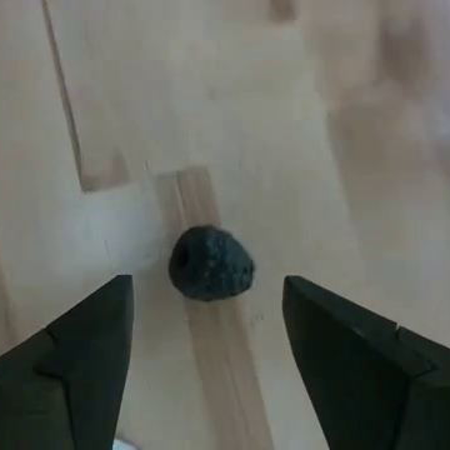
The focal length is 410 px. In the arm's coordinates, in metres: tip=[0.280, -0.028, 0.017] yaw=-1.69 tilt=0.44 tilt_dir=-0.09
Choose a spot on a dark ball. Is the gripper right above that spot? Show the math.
Dark ball: pixel (211, 261)
Spot straight below the gripper: (217, 289)
Gap right in the image ≈ -0.001 m
Gap up in the image ≈ 0.009 m
Image right, in the arm's axes = (cos(yaw), sin(yaw)) = (cos(-1.69), sin(-1.69)) = (-0.119, -0.993)
Image up, in the arm's axes = (-sin(yaw), cos(yaw)) = (0.993, -0.119)
Move = gap right · image right + gap up · image up = -0.001 · (-0.119, -0.993) + 0.009 · (0.993, -0.119) = (0.009, 0.000) m
Target = tip + move = (0.280, -0.028) + (0.009, 0.000) = (0.289, -0.028) m
Length of the move = √(0.009² + 0.000²) = 0.009 m
Lined up (within 0.02 m)? 0.009 < 0.02, so yes
